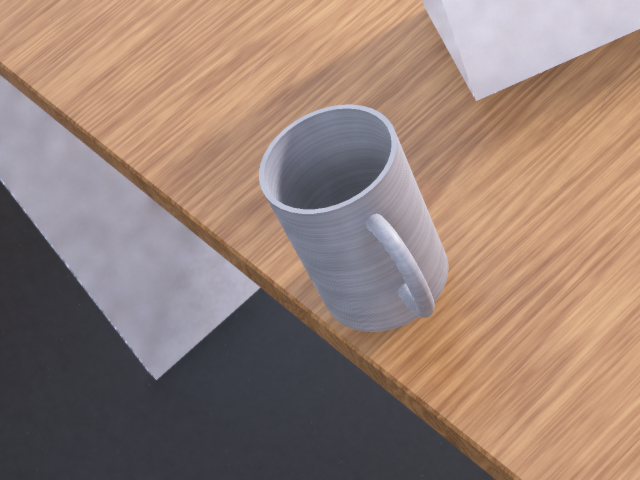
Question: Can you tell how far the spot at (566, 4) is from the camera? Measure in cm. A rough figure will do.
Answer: 79

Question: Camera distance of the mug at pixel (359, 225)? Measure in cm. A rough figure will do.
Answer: 66

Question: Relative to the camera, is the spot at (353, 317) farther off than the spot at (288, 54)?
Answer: No.

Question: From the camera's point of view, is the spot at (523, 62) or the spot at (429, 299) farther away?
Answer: spot at (523, 62)

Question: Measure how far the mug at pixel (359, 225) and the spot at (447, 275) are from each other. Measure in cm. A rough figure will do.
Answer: 10

